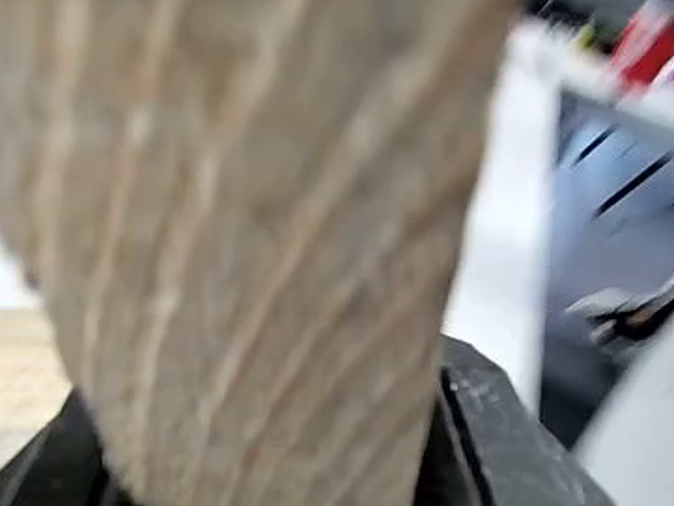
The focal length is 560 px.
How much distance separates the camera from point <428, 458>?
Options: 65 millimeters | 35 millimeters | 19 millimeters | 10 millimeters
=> 65 millimeters
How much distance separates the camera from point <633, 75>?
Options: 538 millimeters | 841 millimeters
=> 841 millimeters
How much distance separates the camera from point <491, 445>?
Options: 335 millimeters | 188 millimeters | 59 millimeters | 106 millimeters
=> 59 millimeters
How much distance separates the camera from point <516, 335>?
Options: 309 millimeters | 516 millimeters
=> 309 millimeters
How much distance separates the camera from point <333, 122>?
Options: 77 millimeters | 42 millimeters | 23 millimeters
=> 42 millimeters
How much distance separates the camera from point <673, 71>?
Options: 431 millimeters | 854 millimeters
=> 854 millimeters
